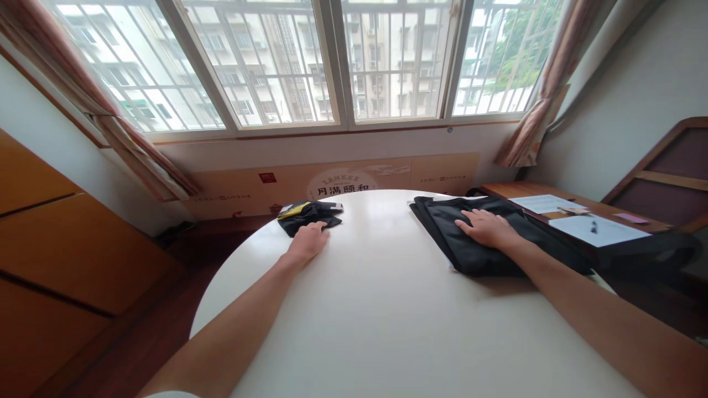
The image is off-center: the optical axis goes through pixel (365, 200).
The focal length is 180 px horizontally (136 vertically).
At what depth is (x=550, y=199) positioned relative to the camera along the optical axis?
1099 mm

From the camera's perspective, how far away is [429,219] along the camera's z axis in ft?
1.614

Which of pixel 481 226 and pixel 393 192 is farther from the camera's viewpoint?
pixel 393 192

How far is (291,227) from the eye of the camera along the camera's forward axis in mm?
526

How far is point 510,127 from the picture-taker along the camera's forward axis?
1.385 meters

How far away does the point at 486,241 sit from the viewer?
0.361 meters

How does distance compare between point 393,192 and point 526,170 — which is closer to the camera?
point 393,192

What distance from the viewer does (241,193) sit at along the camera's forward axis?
1404 millimetres

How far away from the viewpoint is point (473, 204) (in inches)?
20.46

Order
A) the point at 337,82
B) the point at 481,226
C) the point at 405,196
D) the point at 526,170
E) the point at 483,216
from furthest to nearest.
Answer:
1. the point at 526,170
2. the point at 337,82
3. the point at 405,196
4. the point at 483,216
5. the point at 481,226

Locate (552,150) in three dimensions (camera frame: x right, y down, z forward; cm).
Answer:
(152.6, -53.9, 144.7)

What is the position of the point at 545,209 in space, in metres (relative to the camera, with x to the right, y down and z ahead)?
(1.004, 0.072, 0.989)

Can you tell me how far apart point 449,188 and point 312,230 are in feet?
5.102

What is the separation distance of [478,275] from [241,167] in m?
1.547

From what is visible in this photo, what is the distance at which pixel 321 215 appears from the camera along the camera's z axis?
586 millimetres

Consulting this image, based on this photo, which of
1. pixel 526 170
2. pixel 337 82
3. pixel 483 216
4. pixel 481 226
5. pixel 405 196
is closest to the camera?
pixel 481 226

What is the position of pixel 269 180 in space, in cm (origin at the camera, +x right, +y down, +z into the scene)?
(-76.0, -20.3, 138.0)

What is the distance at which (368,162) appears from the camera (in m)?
1.373

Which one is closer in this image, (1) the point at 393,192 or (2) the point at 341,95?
(1) the point at 393,192

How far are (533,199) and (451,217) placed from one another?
1080 millimetres

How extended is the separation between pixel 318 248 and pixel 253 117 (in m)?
1.745

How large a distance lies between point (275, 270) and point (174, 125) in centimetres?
198.9

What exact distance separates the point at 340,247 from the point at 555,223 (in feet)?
3.567
